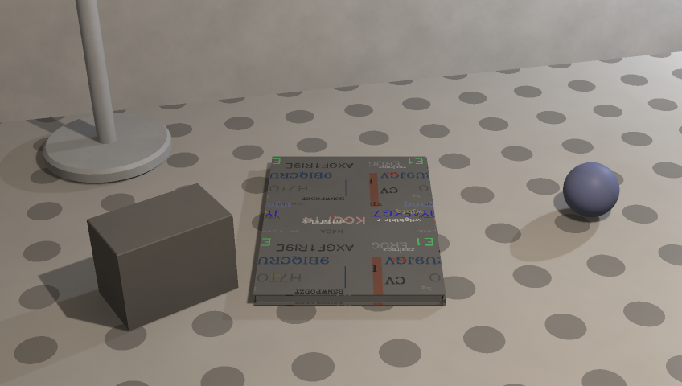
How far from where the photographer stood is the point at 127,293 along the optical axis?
0.623 m

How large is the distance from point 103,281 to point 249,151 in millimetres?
230

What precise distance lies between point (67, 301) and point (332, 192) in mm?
223

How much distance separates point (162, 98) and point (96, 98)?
441 millimetres

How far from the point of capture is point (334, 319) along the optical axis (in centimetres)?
64.7

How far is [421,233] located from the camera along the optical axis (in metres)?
0.717

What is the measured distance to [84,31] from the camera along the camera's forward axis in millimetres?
777

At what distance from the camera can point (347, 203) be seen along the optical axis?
2.472ft

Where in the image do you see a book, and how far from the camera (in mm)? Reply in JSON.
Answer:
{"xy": [349, 233], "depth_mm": 718}

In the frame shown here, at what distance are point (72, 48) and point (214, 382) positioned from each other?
707mm

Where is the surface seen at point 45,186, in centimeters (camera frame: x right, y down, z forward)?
(-24.6, -0.6, 79.8)

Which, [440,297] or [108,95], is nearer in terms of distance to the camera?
[440,297]

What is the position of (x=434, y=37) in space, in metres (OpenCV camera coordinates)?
(0.126, -0.209, 1.290)

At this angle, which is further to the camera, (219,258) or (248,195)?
(248,195)

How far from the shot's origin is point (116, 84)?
1.222 metres

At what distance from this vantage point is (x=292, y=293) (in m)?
0.656

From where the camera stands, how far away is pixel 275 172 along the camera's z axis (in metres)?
0.796

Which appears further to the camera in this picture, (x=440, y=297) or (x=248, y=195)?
(x=248, y=195)
